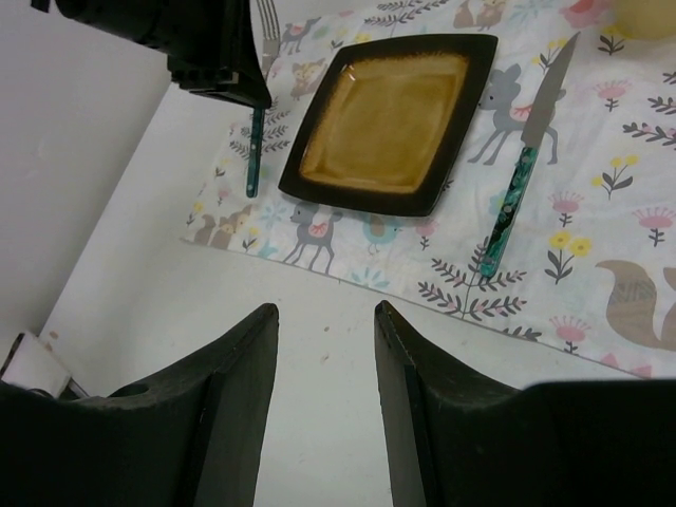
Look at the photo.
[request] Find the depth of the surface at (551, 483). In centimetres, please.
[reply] 3.0 cm.
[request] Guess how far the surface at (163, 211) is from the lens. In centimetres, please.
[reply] 61.1 cm.
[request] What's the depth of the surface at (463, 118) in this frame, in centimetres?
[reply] 37.1 cm.
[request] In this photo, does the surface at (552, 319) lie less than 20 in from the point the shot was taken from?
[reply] Yes.
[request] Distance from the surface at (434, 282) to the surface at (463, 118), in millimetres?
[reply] 149 mm.
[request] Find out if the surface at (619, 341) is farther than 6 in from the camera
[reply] Yes.
